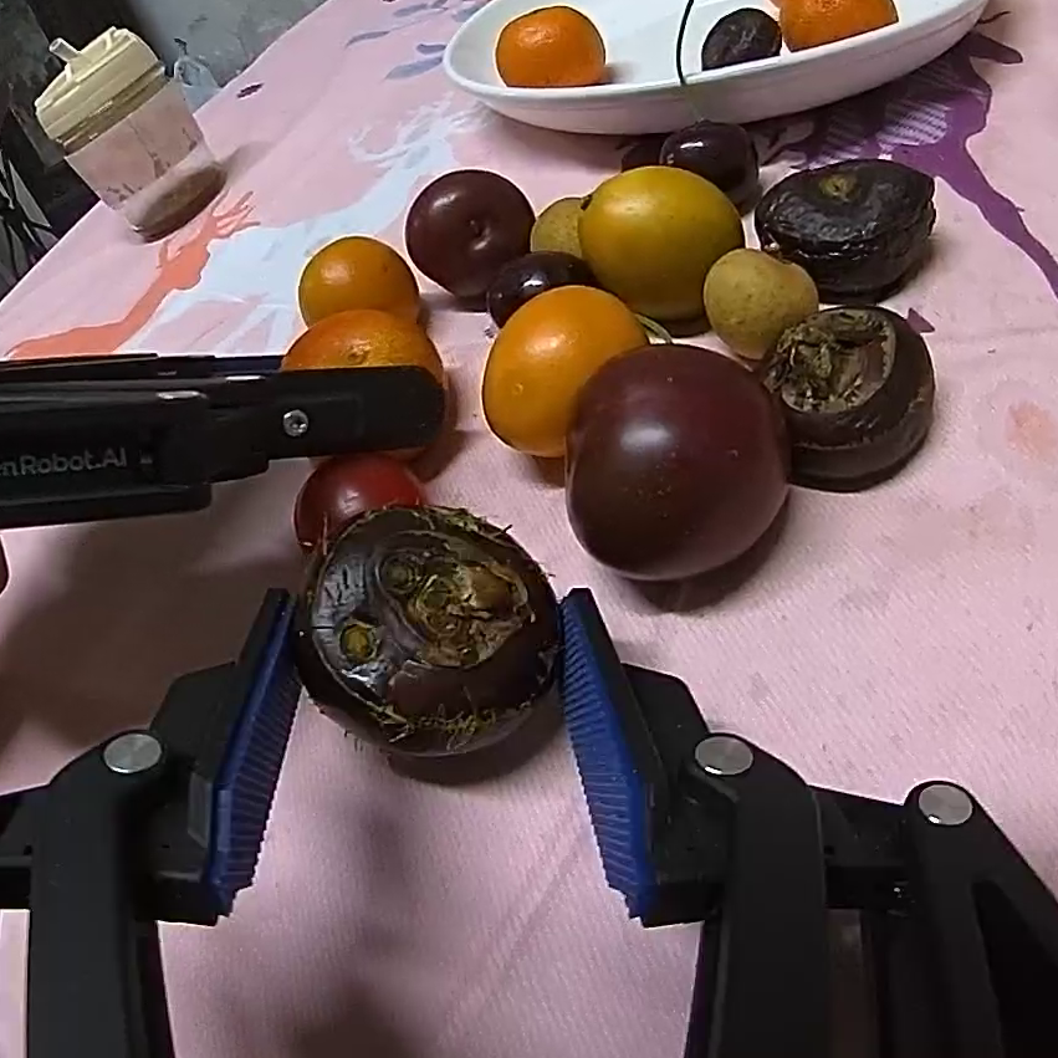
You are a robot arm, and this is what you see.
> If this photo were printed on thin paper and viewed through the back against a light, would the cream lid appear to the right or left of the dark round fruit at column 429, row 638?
right
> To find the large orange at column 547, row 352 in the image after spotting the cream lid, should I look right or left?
right
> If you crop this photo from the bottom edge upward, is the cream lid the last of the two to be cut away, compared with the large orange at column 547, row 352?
yes
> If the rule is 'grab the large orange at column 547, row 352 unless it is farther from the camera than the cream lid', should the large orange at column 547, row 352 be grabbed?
yes
